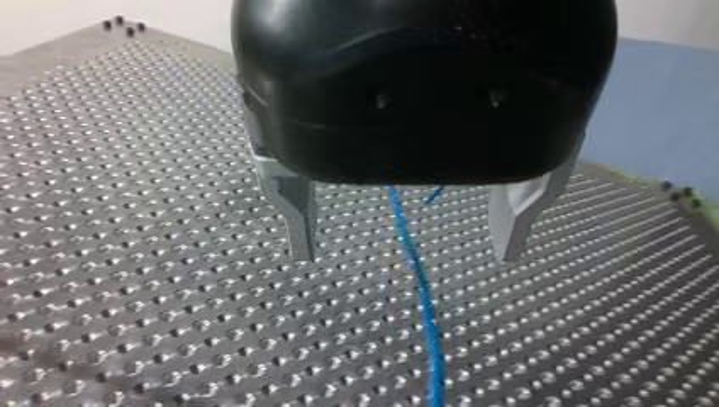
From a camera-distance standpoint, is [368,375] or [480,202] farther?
[480,202]

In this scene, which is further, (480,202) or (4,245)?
(480,202)

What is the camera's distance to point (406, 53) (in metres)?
0.075

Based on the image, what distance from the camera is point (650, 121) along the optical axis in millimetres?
966

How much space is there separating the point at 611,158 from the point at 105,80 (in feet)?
2.707

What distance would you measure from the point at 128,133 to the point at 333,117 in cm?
43.9

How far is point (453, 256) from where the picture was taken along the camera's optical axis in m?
0.437

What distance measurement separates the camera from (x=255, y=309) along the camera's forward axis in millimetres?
329

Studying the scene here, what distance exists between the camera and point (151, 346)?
0.941 ft

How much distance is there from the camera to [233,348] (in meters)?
0.300

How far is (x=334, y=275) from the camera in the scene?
1.235 feet

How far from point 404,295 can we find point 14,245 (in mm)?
258

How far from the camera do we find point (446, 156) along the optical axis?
0.089 meters

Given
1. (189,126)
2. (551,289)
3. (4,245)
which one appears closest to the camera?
(4,245)

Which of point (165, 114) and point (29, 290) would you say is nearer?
point (29, 290)

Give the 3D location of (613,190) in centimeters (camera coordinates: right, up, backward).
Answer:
(31.3, 3.0, -65.1)

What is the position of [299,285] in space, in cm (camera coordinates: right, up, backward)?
(-4.5, -4.9, -35.9)

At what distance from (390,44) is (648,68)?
1.117 metres

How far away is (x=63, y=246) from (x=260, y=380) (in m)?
0.159

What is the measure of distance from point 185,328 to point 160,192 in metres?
0.148

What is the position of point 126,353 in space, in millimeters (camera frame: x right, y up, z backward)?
(-128, -75, -279)

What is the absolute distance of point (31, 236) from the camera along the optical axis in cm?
33.2

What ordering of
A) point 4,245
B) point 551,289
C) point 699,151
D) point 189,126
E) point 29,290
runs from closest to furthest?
point 29,290 → point 4,245 → point 551,289 → point 189,126 → point 699,151
